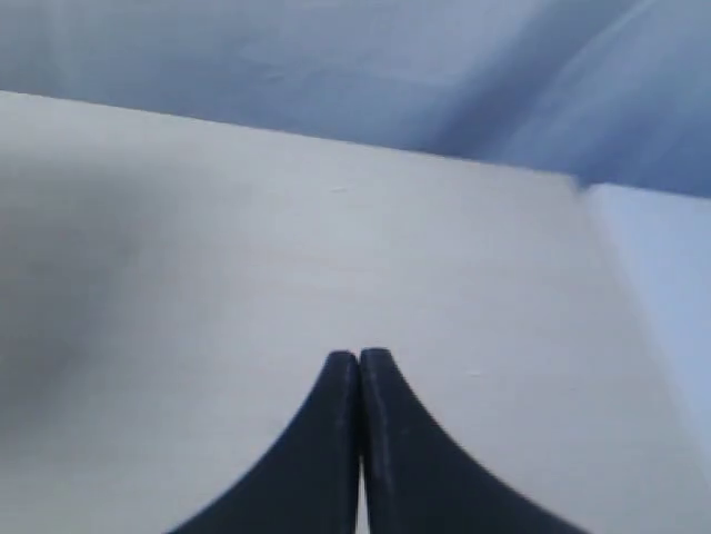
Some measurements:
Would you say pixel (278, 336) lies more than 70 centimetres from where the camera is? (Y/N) N
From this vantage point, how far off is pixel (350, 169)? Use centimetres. I'd say 54.2 centimetres.
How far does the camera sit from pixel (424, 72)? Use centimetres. 63.2 centimetres from the camera.
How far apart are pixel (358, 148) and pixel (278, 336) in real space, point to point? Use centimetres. About 24.9 centimetres.
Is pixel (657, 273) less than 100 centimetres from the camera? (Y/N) Y
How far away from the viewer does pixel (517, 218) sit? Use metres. Maybe 0.553 metres.
